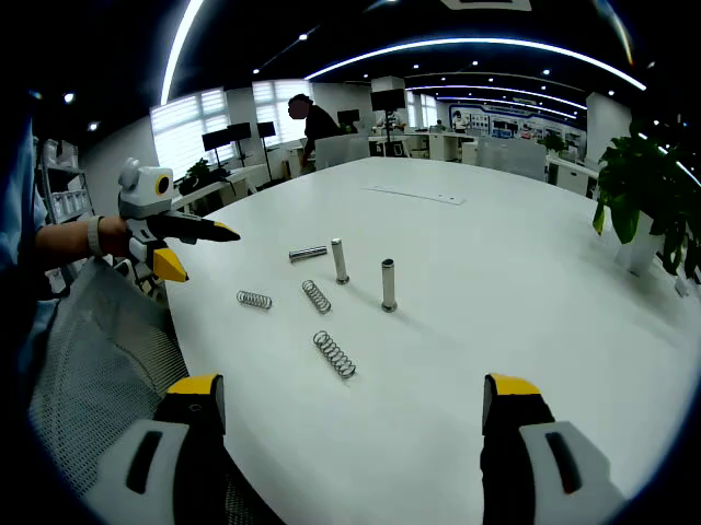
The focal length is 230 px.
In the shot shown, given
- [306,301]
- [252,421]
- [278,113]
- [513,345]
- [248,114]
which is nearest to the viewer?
[252,421]

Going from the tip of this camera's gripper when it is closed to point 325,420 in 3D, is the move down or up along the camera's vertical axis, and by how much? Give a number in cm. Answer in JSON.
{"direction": "down", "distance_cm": 5.5}

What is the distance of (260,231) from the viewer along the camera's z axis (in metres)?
0.481

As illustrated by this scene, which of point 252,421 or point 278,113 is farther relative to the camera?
point 278,113

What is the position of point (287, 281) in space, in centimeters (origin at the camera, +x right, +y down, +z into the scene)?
(-9.4, 1.6, 31.2)

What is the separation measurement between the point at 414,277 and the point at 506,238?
0.680 ft

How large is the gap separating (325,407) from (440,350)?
11.3cm

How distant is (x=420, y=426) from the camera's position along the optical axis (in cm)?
13.9

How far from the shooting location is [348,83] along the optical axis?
4.574 metres

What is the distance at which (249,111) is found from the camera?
3.547 metres

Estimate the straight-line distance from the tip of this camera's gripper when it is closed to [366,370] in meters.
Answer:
0.068

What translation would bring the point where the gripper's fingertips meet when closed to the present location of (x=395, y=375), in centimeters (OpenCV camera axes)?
(3.1, 2.8, 5.5)

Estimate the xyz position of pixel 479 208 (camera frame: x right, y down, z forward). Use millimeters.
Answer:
(282, -142, 459)

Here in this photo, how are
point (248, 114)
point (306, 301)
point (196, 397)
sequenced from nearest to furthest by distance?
point (196, 397), point (306, 301), point (248, 114)

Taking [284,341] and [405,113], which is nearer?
[284,341]

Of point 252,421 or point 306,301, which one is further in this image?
point 306,301

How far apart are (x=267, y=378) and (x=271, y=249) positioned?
0.264 meters

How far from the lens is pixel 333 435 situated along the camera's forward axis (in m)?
0.140

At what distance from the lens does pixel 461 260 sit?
0.996ft

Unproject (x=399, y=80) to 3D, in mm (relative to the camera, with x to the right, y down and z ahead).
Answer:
(1081, -4677, 4173)

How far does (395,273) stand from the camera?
298 mm

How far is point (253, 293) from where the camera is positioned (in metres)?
0.281

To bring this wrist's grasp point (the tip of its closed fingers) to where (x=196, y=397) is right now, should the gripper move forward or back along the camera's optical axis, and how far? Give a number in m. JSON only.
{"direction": "back", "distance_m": 0.058}

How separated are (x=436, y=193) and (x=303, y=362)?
0.534 m

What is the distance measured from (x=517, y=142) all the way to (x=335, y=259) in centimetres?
137.1

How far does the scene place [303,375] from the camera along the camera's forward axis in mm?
189

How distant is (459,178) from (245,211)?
0.710 metres
